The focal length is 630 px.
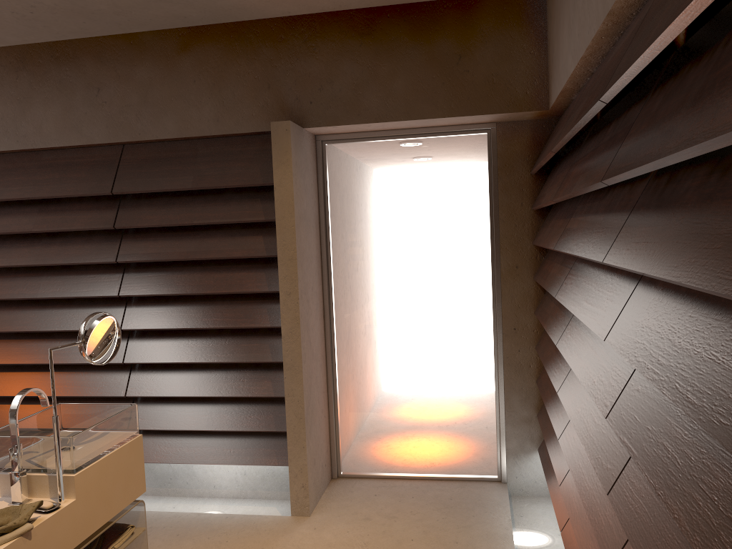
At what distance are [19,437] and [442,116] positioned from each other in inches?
91.7

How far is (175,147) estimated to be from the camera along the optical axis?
3551mm

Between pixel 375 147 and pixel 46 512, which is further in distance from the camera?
pixel 375 147

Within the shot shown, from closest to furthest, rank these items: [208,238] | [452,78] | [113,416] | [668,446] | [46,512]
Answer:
[668,446] → [46,512] → [113,416] → [452,78] → [208,238]

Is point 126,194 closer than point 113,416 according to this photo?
No

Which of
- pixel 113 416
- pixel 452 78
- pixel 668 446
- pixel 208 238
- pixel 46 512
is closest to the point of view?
pixel 668 446

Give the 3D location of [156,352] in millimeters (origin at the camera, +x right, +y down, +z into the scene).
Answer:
(-1171, 437, 3540)

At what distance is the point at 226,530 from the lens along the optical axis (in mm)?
3132

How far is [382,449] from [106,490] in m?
1.80

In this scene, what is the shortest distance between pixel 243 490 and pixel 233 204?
1646mm

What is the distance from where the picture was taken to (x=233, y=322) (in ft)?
11.3

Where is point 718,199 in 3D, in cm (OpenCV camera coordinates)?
(53, -11, 95)

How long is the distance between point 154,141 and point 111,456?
195 cm

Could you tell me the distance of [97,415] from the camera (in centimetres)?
249

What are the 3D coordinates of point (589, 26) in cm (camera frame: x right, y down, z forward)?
(71, -79, 201)

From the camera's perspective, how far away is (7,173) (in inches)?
145

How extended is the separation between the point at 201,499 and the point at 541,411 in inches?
79.0

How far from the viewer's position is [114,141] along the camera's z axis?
3.55m

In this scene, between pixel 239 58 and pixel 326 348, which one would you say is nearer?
pixel 239 58

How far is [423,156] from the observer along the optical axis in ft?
11.6

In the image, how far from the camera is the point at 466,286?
11.6ft

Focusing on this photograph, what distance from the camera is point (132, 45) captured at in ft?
11.4

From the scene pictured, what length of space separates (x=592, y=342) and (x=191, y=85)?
8.32 ft
